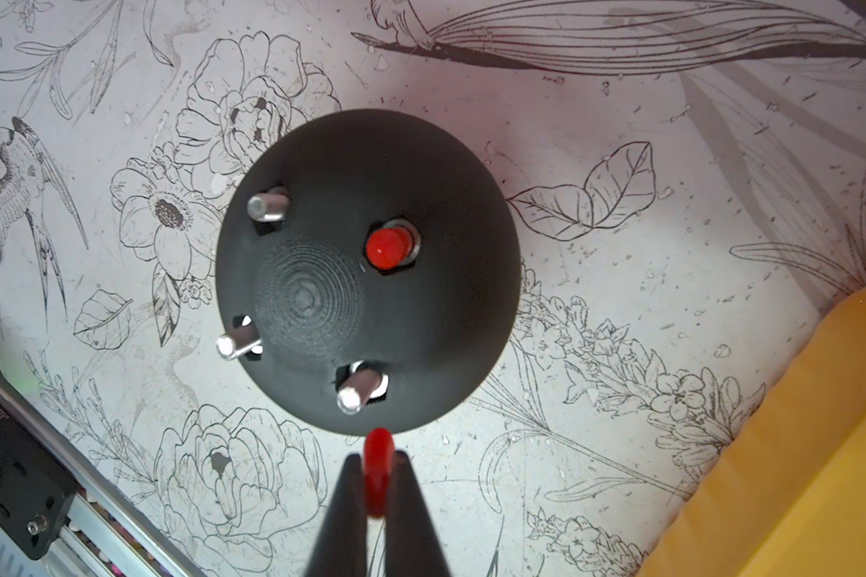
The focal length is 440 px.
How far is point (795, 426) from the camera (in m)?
0.159
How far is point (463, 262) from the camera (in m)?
0.129
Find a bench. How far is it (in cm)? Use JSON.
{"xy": [638, 154], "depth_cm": 20.2}
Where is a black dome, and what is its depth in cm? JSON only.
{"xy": [436, 321], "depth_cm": 12.4}
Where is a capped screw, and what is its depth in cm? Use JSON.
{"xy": [390, 247], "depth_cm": 11.2}
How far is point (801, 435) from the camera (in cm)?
15.3
